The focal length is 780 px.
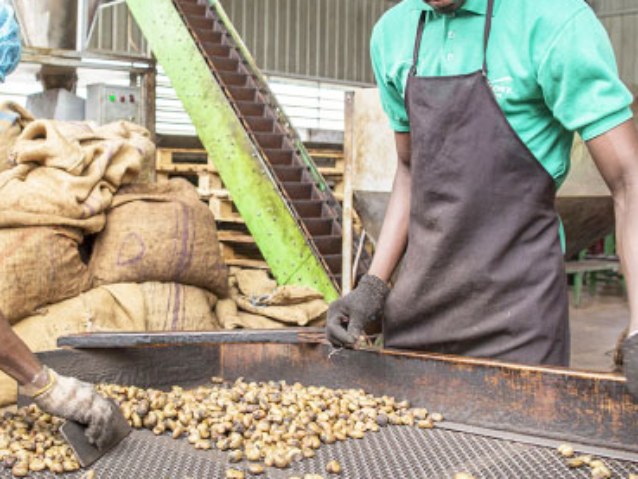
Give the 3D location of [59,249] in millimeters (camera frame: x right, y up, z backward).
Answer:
(-1069, -43, -3157)

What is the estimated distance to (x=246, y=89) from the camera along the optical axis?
454cm

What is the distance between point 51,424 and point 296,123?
11369 millimetres

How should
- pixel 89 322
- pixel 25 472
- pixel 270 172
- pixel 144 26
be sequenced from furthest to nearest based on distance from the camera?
pixel 144 26 → pixel 270 172 → pixel 89 322 → pixel 25 472

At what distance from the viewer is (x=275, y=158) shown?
4.29m

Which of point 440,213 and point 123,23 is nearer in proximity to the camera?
point 440,213

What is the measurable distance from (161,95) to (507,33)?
34.0 feet

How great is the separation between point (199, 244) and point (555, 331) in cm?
216

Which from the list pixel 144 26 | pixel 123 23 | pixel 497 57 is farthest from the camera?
pixel 123 23

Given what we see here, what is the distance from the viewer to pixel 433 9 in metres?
1.75

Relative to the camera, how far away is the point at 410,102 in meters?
1.80

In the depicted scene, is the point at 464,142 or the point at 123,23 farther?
the point at 123,23

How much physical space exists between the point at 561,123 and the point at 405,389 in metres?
0.66

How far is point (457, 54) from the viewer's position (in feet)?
5.63

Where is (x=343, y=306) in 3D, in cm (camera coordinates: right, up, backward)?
(6, -16, -185)

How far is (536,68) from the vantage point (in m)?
1.60

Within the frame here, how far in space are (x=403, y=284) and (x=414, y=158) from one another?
0.29 meters

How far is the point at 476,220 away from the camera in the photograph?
5.68 feet

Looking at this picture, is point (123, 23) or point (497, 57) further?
point (123, 23)

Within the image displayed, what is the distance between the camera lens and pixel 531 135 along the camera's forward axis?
5.50 feet

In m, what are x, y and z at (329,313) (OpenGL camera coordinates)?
(0.02, -0.17, -1.83)

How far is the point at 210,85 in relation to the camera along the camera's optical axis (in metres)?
4.39

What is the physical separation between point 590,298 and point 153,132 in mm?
5043
